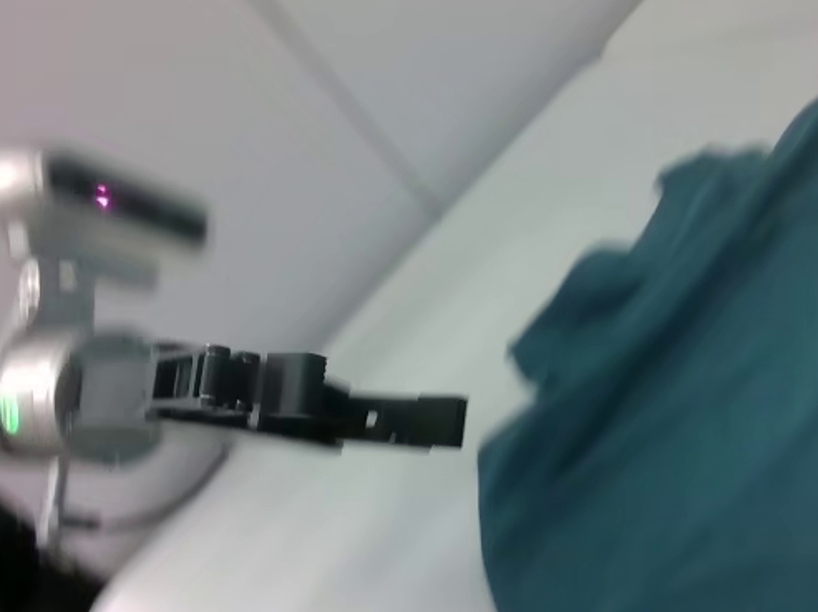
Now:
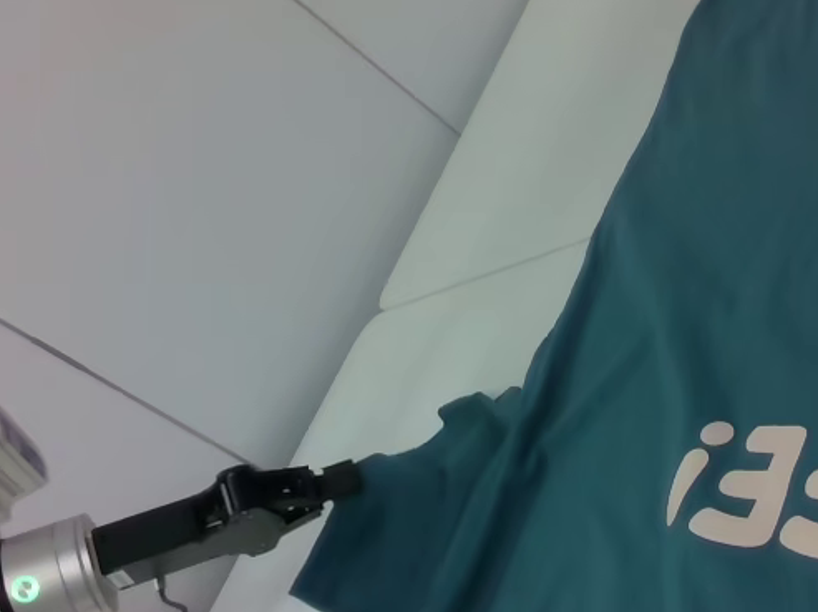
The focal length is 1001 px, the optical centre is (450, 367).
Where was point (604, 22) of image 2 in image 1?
out of view
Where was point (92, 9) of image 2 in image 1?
out of view
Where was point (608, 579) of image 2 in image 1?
out of view
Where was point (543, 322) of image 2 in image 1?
[810, 87]
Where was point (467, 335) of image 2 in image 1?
[706, 93]
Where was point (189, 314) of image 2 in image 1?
[405, 10]
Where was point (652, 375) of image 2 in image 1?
out of view
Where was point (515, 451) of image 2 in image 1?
[748, 209]
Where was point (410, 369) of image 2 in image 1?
[627, 120]
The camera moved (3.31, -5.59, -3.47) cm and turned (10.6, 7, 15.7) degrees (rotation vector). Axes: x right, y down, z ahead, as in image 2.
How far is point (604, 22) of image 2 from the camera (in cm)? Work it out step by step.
Same point in image 1: out of view, so can't triangulate
Depth by eye ≈ 82.8 cm
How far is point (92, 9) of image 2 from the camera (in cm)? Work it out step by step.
Same point in image 1: out of view, so can't triangulate
Depth by eye ≈ 84.6 cm
